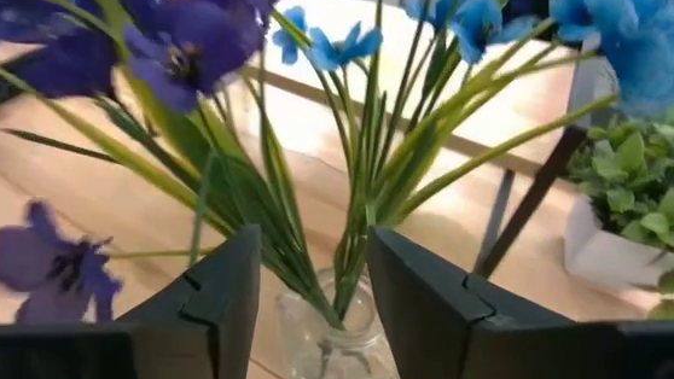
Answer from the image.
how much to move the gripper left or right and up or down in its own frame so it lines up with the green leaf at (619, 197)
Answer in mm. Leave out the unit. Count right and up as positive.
227, -54
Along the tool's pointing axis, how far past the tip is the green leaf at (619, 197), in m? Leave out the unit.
0.158
